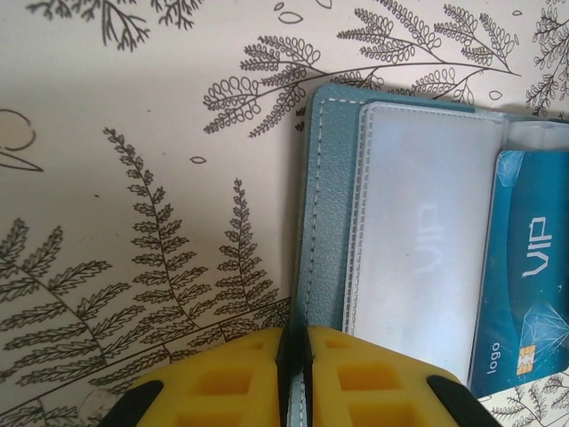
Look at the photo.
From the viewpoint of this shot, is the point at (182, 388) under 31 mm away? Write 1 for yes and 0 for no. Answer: 0
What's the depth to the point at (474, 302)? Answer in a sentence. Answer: Seen from the camera, the point at (474, 302) lies at a depth of 11.1 cm.
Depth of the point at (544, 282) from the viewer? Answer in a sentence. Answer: In camera coordinates, the point at (544, 282) has a depth of 12.2 cm.
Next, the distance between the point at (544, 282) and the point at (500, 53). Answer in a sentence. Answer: distance from the point at (544, 282) to the point at (500, 53) is roughly 8.1 cm
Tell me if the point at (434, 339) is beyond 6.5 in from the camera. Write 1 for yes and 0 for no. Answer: 0
